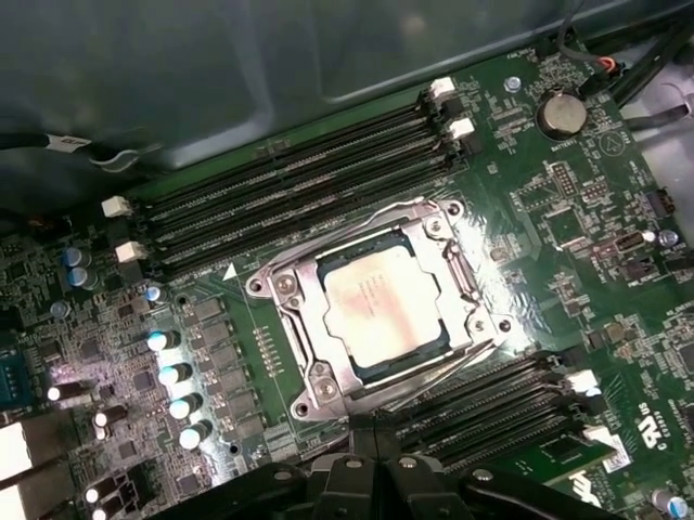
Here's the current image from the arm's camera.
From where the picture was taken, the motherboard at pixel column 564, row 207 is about 19.7 cm away.
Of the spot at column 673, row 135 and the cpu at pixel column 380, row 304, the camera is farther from the spot at column 673, row 135.
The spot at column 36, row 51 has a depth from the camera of 11.5 cm.
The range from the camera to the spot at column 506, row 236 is 19.4 cm.
